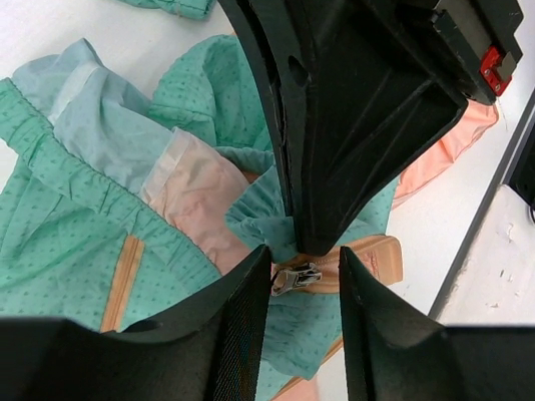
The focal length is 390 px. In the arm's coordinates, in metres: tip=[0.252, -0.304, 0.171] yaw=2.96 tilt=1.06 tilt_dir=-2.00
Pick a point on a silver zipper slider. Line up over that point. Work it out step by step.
Silver zipper slider: at (306, 274)
Spot straight below the gripper: (303, 252)
Error right in the image ≈ 0.008 m
Error up in the image ≈ -0.009 m
Image right, in the arm's axes = (cos(yaw), sin(yaw)) = (cos(2.96), sin(2.96)) = (-0.984, 0.181)
Image up, in the arm's axes = (-sin(yaw), cos(yaw)) = (-0.181, -0.984)
Move = error right × image right + error up × image up = 0.008 × (-0.984, 0.181) + (-0.009) × (-0.181, -0.984) = (-0.006, 0.010) m
Goal = tip + move = (0.252, -0.304) + (-0.006, 0.010) = (0.246, -0.294) m
Length of the move = √((-0.006)² + 0.010²) = 0.012 m
Lined up before moving (within 0.02 m)? 0.012 < 0.02, so yes
